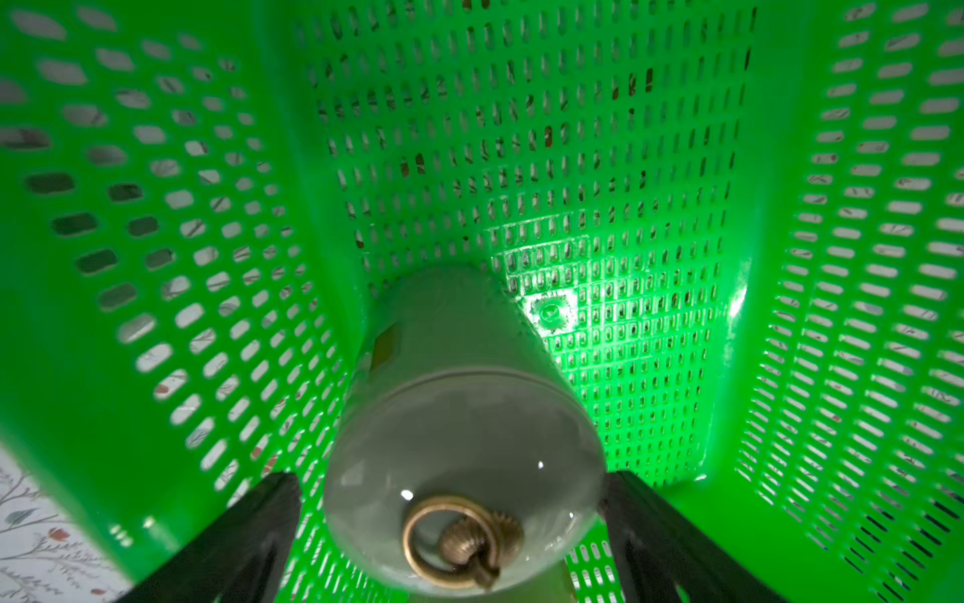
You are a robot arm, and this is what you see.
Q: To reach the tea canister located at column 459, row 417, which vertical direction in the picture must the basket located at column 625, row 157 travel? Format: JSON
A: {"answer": "down"}
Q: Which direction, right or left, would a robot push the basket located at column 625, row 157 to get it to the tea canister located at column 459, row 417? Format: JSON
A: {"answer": "left"}
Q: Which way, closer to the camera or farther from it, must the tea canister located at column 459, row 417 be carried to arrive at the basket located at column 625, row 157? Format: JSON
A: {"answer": "farther"}
